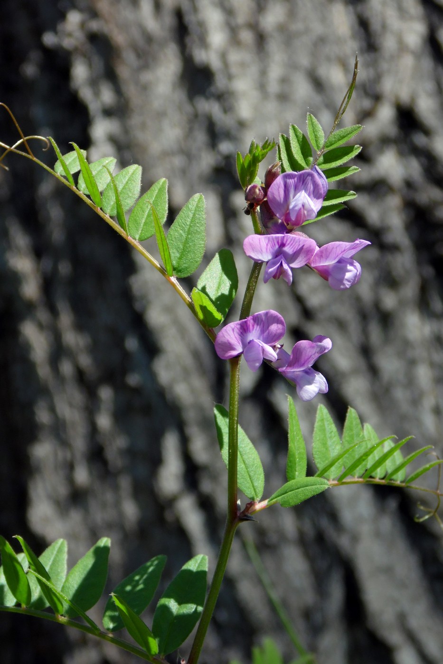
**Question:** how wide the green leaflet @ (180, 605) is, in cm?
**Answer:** 1.0 centimetres

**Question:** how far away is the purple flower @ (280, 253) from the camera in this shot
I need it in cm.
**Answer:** 18.0 centimetres

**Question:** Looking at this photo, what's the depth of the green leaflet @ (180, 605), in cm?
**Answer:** 19.8 centimetres

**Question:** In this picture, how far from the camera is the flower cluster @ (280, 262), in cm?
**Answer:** 18.0 centimetres

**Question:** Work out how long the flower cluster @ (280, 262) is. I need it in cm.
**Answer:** 4.7 centimetres

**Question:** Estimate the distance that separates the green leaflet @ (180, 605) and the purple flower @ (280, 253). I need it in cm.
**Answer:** 8.4 centimetres

